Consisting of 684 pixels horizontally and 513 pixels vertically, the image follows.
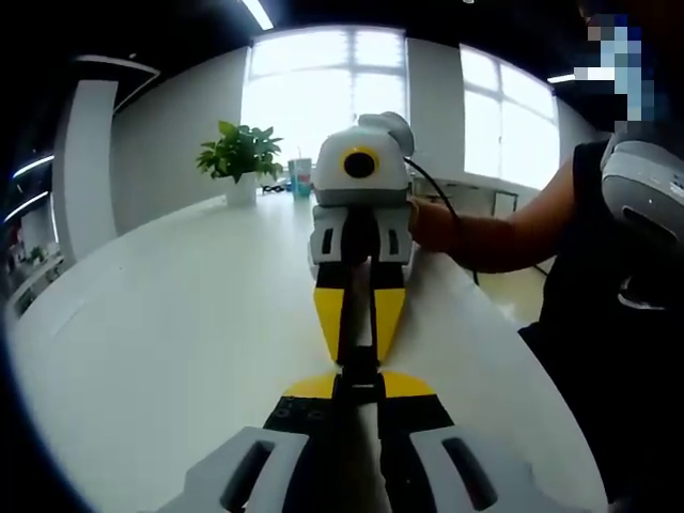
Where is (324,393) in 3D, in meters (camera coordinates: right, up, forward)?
(-0.012, -0.052, 0.085)

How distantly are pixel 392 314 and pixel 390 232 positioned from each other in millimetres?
74

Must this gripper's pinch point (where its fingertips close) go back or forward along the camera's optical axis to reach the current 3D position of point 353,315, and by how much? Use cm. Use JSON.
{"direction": "forward", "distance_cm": 6.9}

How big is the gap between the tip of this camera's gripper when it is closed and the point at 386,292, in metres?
0.051

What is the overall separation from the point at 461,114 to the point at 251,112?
7.352ft

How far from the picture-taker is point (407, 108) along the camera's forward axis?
182.2 cm

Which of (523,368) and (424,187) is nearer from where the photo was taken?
(523,368)

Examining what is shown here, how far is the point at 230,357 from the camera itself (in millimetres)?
142

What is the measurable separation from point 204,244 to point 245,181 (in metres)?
0.471

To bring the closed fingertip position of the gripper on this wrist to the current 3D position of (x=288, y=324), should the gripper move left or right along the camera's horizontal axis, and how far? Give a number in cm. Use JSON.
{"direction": "left", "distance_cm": 5.2}

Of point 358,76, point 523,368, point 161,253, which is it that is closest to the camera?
point 523,368

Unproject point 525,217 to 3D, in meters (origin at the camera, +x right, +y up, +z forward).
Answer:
(0.287, 0.088, 0.288)

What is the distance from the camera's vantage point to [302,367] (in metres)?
0.141

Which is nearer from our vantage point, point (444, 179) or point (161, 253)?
point (161, 253)

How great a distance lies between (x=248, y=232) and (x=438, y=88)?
8.166ft

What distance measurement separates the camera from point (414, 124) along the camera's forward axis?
1.878 m

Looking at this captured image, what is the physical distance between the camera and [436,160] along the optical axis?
2035 mm

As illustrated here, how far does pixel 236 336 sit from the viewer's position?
0.540 ft

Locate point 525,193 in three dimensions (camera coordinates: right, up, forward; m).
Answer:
(2.216, 0.979, 2.160)

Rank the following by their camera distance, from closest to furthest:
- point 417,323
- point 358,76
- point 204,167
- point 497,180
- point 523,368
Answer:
point 523,368 → point 417,323 → point 204,167 → point 358,76 → point 497,180

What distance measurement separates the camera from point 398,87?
69.03 inches

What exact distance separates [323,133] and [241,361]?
7.685ft

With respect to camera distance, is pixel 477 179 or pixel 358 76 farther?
pixel 477 179

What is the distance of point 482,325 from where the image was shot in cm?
17.3

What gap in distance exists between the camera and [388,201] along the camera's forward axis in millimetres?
195

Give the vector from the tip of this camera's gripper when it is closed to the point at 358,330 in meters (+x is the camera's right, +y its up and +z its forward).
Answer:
(0.007, 0.003, 0.051)

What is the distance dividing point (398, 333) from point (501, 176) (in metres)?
2.893
